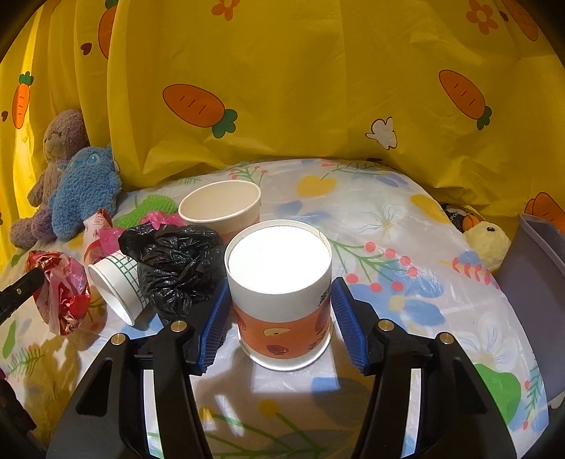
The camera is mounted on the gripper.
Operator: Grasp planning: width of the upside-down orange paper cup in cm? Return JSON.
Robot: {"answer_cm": 4.7}
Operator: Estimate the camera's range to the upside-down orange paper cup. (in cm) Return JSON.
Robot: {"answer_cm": 8.7}
